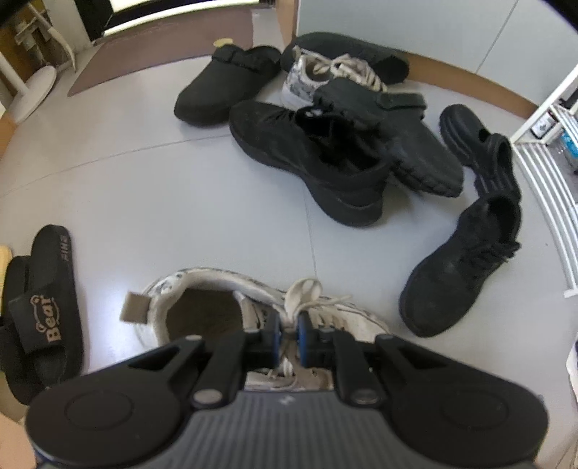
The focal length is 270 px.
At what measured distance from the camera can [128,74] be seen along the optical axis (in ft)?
1.64

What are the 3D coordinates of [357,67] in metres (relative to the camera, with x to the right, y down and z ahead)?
(0.124, -0.329, 0.372)

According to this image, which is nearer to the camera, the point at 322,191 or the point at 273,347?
the point at 273,347

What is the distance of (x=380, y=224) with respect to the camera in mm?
393

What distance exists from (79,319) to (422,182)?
55.6cm

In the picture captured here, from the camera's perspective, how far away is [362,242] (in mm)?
382

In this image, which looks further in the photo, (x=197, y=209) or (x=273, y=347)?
(x=197, y=209)

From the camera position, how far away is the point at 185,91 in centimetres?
38.6

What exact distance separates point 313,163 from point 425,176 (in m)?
0.15

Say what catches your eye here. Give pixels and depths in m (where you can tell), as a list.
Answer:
- gray floor (145, 188): 0.396 m
- black slide (40, 307)

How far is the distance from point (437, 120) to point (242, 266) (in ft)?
1.76

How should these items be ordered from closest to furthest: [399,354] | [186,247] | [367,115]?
[399,354] → [367,115] → [186,247]

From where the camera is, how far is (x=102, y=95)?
476 mm

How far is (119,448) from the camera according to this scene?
3.5 cm

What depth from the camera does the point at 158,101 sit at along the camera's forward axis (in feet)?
1.51

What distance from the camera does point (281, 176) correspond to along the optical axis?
0.41 meters

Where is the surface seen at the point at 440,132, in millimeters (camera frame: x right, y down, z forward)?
(329, -263, 457)

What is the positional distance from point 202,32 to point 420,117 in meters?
0.69
